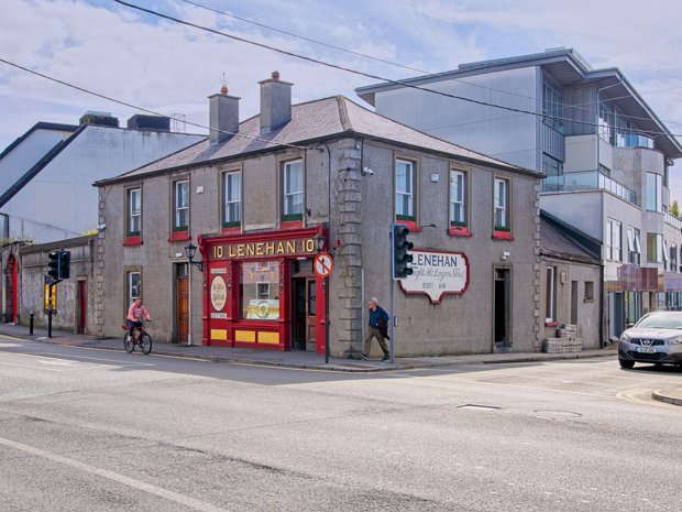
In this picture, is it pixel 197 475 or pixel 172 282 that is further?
pixel 172 282

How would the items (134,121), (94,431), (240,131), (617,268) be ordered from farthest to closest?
(134,121) → (617,268) → (240,131) → (94,431)

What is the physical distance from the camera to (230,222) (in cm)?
2594

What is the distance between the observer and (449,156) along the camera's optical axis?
995 inches

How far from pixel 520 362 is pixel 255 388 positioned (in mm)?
11996

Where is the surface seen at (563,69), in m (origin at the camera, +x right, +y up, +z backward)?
(11.38, 9.50, -41.91)

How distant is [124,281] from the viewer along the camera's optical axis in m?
30.0

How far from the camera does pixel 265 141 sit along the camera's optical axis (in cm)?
2419

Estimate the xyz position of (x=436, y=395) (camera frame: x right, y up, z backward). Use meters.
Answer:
(1.59, -2.34, -13.73)

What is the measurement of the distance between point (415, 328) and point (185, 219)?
8.97 metres

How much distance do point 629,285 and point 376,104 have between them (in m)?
17.5

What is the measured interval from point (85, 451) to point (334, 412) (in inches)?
153

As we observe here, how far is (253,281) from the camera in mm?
25234

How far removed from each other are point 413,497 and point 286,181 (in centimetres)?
1816

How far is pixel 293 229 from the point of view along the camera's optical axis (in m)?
23.5

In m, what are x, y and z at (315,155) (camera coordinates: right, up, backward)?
(-0.73, 2.81, -23.06)

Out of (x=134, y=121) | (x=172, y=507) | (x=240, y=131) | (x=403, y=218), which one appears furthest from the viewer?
(x=134, y=121)

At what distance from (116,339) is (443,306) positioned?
12.1 meters

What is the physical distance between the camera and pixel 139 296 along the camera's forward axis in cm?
2953

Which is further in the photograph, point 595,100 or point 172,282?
point 595,100

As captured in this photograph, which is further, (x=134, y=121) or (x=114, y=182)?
(x=134, y=121)

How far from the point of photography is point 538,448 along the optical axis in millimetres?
8781

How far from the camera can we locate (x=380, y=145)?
23.0m
